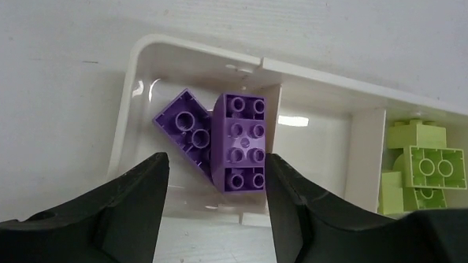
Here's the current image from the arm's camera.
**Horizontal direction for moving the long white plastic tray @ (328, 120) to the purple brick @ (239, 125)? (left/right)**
Left.

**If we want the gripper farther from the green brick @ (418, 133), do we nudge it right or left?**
Left.

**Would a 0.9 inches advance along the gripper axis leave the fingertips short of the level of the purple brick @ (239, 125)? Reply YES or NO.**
YES.

